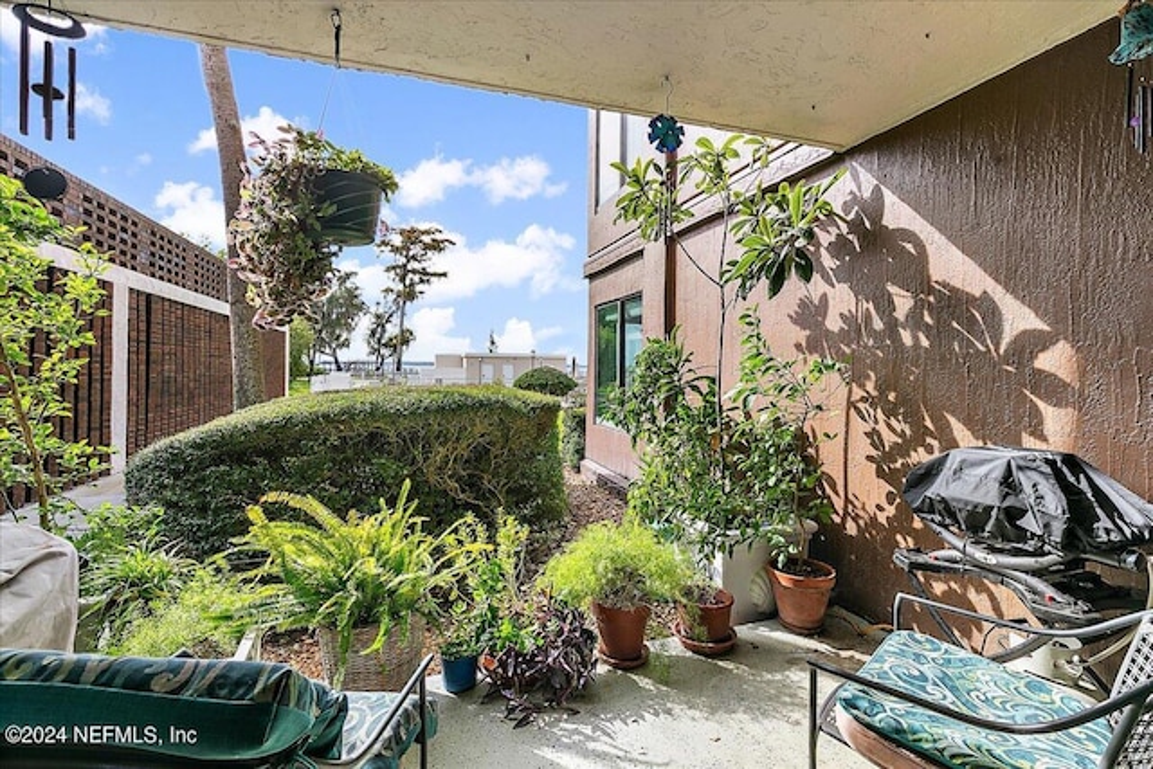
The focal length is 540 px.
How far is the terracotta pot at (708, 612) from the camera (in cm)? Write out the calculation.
Edges: (677, 614), (732, 614)
Actual size ≈ 27.9 cm
Size in pixels = 732 - 677 = 55 px
Depth = focal length * actual size / size in pixels = 540 * 27.9 / 55 = 273.9 cm
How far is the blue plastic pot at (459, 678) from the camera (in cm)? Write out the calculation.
Edges: (459, 656), (459, 694)
Actual size ≈ 16.9 cm
Size in pixels = 694 - 656 = 38 px
Depth = focal length * actual size / size in pixels = 540 * 16.9 / 38 = 240.2 cm
